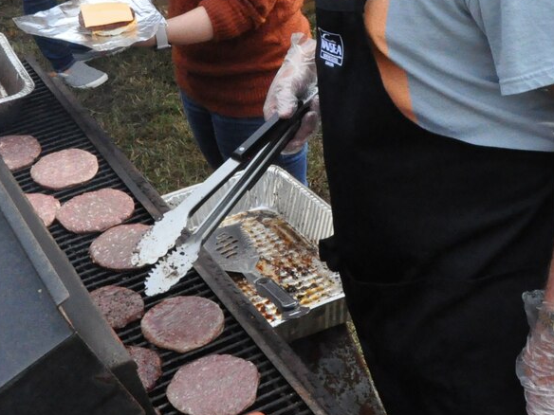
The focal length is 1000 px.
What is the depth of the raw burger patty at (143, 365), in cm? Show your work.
Edges: (132, 345), (152, 391)
Physical size ≈ 11.2 cm
Size in the image = √((152 − 132)² + (391 − 345)²) = 50 px
Depth = focal length × physical size ÷ size in the image = 1000 × 11.2 ÷ 50 = 224.0 cm
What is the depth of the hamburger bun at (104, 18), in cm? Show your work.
Edges: (79, 20), (135, 17)
Physical size ≈ 16.7 cm
Size in the image = √((135 − 79)² + (20 − 17)²) = 56 px
Depth = focal length × physical size ÷ size in the image = 1000 × 16.7 ÷ 56 = 298.2 cm
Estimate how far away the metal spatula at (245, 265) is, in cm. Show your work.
Edges: (219, 227), (288, 318)
Physical size ≈ 33.1 cm
Size in the image = √((288 − 219)² + (318 − 227)²) = 114 px
Depth = focal length × physical size ÷ size in the image = 1000 × 33.1 ÷ 114 = 290.4 cm
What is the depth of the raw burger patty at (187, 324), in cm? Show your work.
Edges: (140, 324), (224, 324)
Physical size ≈ 19.5 cm
Size in the image = 224 − 140 = 84 px
Depth = focal length × physical size ÷ size in the image = 1000 × 19.5 ÷ 84 = 232.1 cm
